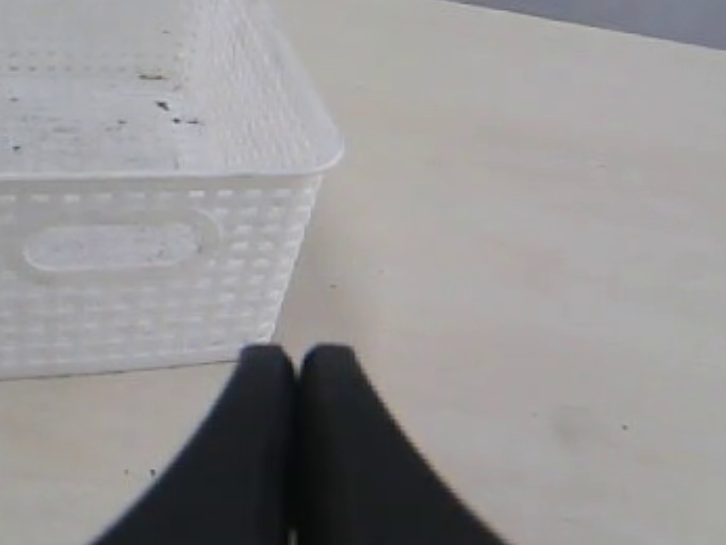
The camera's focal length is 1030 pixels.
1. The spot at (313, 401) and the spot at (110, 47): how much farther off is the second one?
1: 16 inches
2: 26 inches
1
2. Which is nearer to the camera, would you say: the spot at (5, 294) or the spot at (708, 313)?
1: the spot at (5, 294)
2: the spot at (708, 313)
1
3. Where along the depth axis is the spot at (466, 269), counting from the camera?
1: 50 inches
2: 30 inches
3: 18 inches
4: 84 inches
3
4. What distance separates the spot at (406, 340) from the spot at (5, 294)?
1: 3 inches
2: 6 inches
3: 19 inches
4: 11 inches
2
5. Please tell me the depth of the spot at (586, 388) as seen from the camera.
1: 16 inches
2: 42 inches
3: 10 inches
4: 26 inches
1
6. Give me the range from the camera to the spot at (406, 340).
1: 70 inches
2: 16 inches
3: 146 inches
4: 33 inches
2
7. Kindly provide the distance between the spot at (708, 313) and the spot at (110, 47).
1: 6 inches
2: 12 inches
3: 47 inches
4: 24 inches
2
